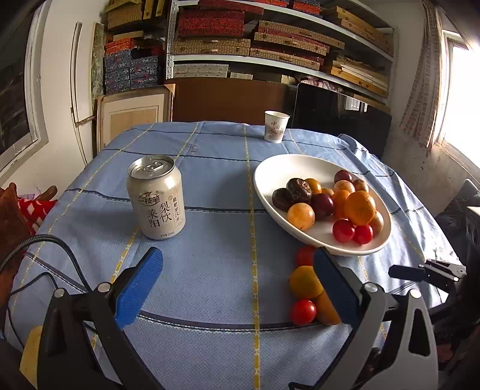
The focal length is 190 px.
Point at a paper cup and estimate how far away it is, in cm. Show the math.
Position in the image: (276, 126)
Edges: (264, 124), (285, 129)
Apparent span = √((285 - 264)² + (129 - 124)²) = 22 px
Real span ≈ 6.0 cm
Depth = focal length · real span / apparent span = 190 · 6.0 / 22 = 51.8 cm
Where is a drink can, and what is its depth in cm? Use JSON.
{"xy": [156, 198], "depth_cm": 17.4}
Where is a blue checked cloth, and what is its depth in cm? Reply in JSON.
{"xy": [210, 240], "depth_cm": 22.5}
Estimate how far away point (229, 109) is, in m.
1.198
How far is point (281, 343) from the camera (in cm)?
13.0
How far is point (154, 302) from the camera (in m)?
0.151
